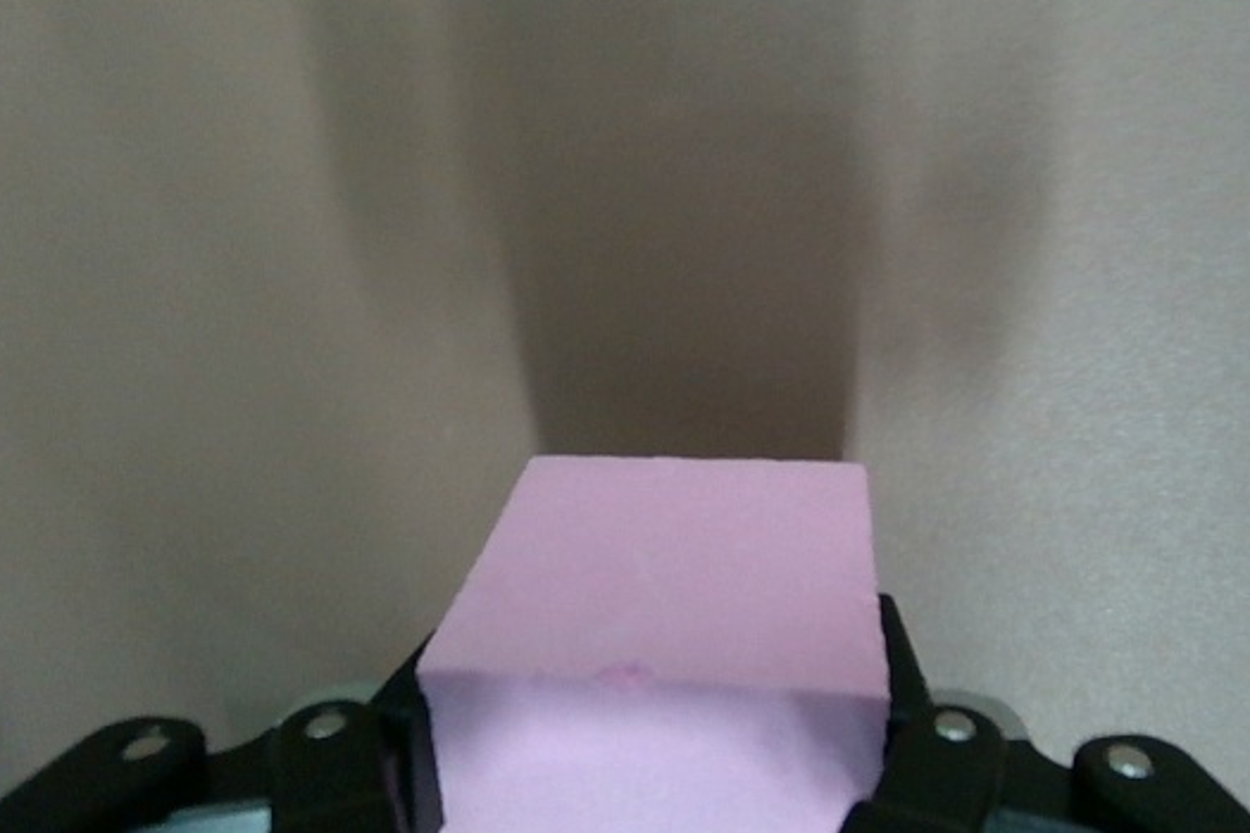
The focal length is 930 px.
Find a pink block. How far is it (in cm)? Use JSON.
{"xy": [651, 669], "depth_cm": 11.2}
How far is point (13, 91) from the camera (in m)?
0.212
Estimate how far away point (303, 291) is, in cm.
21.0
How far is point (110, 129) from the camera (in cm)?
20.9
